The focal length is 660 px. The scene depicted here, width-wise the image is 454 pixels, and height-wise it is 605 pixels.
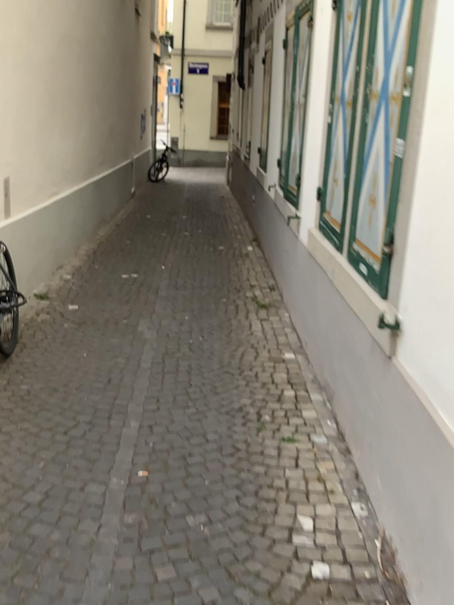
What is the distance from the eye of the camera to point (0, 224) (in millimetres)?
4590

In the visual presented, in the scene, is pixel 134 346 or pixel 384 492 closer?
pixel 384 492

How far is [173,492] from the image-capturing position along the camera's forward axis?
8.81 ft

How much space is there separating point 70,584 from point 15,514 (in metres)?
0.43

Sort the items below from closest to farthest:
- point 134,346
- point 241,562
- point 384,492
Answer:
1. point 241,562
2. point 384,492
3. point 134,346

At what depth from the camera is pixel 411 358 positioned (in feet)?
7.32

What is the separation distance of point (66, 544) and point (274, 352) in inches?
89.4

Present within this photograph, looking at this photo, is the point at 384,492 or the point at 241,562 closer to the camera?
the point at 241,562

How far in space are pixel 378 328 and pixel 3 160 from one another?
119 inches

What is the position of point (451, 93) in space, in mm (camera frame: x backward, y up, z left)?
(-1934, 614, -658)

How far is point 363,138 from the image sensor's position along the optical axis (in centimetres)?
300

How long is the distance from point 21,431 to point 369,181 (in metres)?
1.95

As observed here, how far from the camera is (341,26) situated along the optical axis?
3445 mm

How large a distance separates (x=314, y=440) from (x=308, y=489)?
420mm

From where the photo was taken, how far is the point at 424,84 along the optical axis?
7.15 feet

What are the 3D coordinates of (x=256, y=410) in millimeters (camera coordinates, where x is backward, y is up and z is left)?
(-3465, -566, -153)

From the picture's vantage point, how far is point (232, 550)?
92.0 inches

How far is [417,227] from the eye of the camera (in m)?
2.21

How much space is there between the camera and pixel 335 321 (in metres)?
3.40

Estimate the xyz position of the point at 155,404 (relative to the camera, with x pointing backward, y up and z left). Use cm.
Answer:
(-352, -55, 38)

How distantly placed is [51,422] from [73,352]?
1019 mm

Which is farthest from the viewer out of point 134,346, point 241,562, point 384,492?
point 134,346
